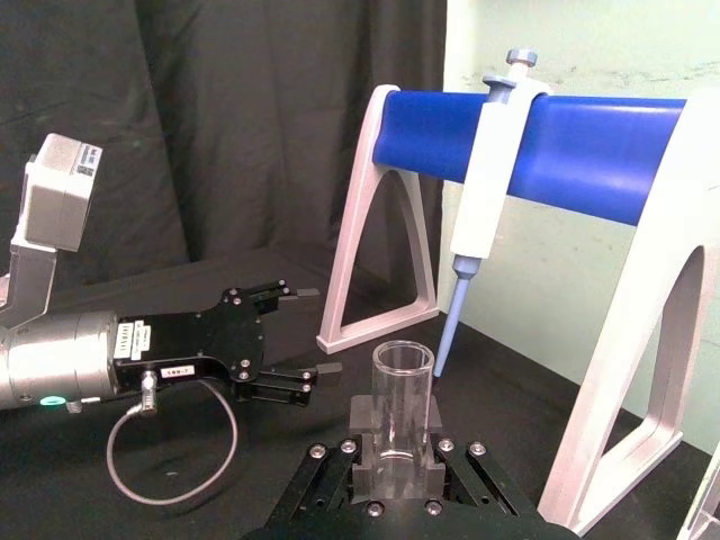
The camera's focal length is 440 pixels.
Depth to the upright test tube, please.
134 mm

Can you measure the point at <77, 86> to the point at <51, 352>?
431 mm

